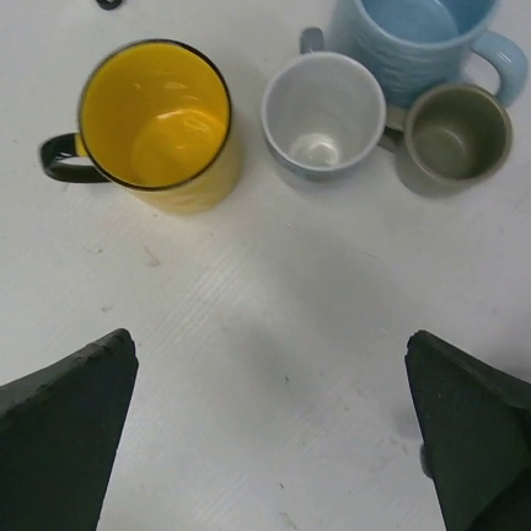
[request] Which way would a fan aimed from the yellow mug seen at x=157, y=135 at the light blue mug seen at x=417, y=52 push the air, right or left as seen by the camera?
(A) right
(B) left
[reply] A
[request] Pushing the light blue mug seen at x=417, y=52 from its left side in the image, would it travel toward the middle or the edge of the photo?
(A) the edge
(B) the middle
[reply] A
